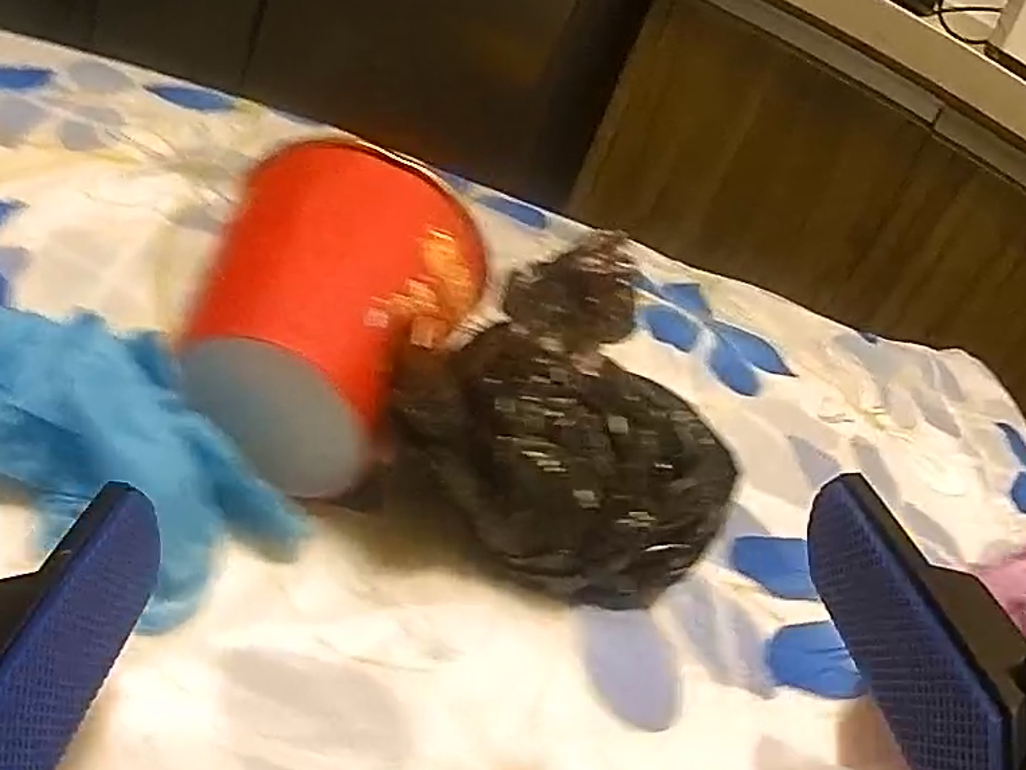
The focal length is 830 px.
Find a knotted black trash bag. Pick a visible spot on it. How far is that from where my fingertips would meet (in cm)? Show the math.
Where the fingertips would meet: pixel (477, 484), depth: about 13.1 cm
Knotted black trash bag: pixel (586, 477), depth: about 18.5 cm
Forward = object depth - fingertip depth = 18.5 - 13.1 = 5.4 cm
Right of the fingertips: about 2.5 cm
Down from the fingertips: about 1.3 cm
Distance = sqrt(forward^2 + right^2 + down^2) = sqrt(5.4^2 + 2.5^2 + 1.3^2) = 6.1 cm
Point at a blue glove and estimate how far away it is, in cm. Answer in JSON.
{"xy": [63, 410], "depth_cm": 15.0}
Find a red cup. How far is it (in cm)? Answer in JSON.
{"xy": [347, 253], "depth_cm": 19.7}
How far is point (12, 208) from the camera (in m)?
0.245
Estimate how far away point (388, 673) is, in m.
0.163
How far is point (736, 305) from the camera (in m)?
0.410
